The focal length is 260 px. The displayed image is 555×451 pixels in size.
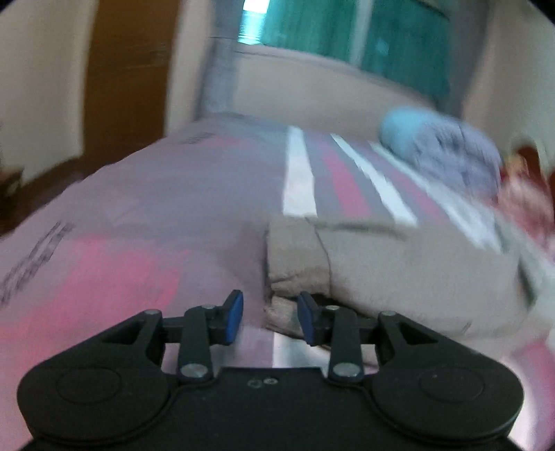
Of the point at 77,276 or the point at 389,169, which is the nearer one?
the point at 77,276

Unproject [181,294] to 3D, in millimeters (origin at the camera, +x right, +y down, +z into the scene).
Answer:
(-85, 56, 231)

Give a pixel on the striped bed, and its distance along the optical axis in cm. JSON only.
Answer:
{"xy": [139, 208], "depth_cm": 34.2}

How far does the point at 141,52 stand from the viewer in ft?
4.348

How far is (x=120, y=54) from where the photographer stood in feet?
4.292

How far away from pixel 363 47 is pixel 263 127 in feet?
3.800

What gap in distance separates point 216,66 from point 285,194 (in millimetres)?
1363

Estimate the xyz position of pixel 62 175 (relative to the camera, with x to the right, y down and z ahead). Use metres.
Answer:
(-1.633, -0.472, 1.485)

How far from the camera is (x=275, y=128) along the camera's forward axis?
1.115 metres

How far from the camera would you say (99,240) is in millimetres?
264

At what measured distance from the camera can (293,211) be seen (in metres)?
0.421

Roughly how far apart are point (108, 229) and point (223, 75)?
149.3cm

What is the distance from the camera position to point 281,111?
5.309 ft

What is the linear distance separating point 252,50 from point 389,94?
100.8 centimetres

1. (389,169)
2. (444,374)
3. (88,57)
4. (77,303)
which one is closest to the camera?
(444,374)

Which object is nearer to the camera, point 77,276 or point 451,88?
point 77,276

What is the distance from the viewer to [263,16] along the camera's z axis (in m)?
1.331

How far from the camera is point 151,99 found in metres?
1.527
